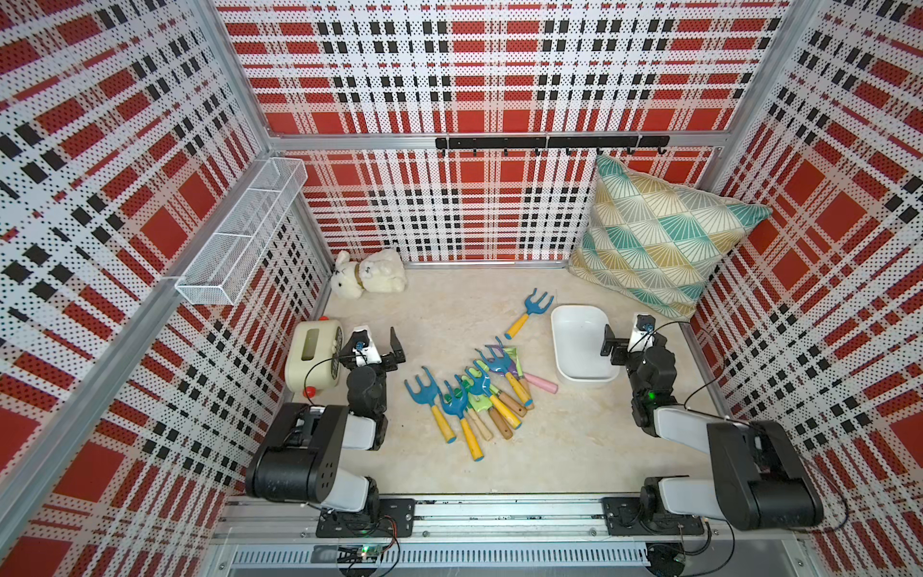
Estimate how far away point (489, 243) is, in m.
1.244
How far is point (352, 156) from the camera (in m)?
0.968
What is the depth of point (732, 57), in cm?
79.0
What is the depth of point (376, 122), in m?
0.895
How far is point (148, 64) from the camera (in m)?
0.602
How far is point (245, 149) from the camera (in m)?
0.854
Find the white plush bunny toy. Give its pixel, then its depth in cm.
(381, 270), 106.9 cm
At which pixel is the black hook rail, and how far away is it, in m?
(633, 143), 0.911 m
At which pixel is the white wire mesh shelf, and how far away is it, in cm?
(223, 268), 70.7 cm
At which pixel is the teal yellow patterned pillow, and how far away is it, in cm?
(643, 237), 94.0 cm
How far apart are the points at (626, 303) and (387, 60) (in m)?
0.926
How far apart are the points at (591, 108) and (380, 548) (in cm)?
109.7
